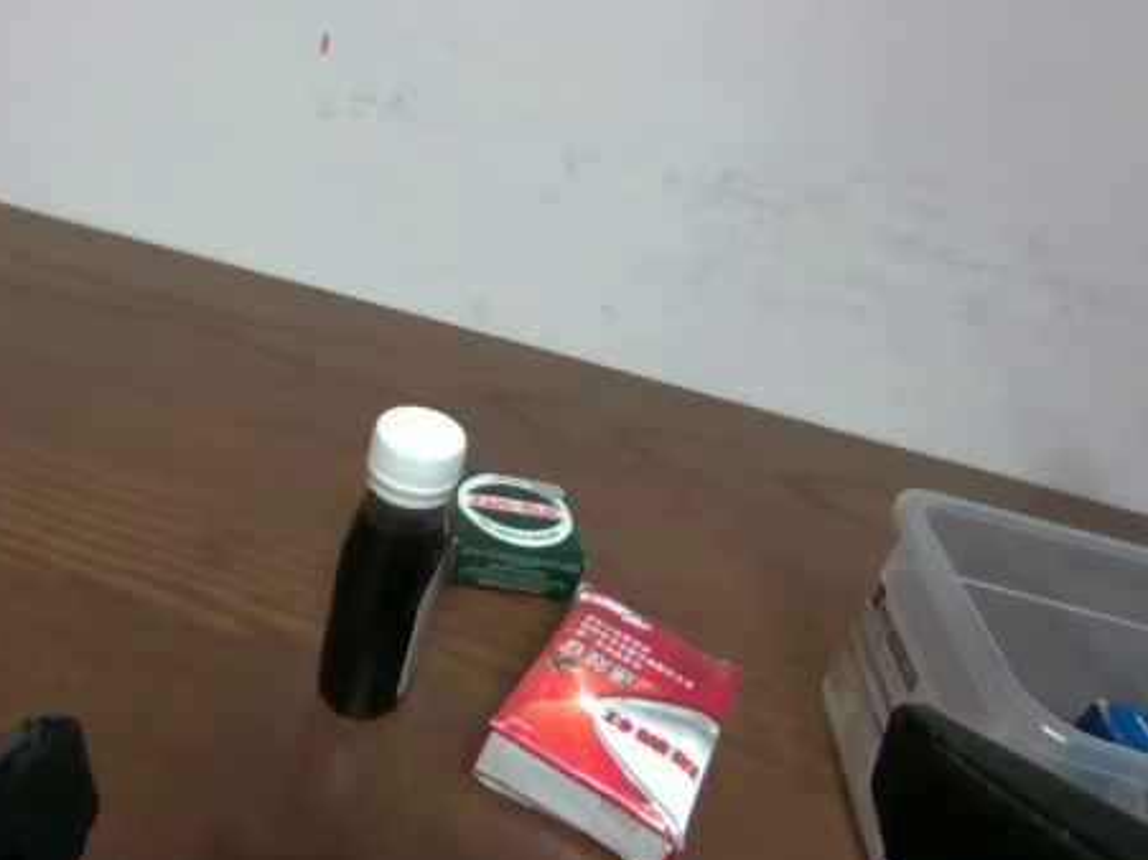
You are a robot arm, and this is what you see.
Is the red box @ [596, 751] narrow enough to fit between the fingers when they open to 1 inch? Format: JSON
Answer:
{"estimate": false}
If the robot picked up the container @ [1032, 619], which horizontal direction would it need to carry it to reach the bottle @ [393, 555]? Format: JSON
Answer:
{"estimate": "left"}
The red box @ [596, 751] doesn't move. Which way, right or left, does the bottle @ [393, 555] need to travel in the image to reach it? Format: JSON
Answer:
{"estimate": "right"}
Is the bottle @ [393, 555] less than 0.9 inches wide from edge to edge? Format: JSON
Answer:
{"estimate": false}
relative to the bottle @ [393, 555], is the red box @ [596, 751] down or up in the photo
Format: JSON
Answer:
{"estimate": "down"}
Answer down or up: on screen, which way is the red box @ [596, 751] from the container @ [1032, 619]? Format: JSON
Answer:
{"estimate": "down"}
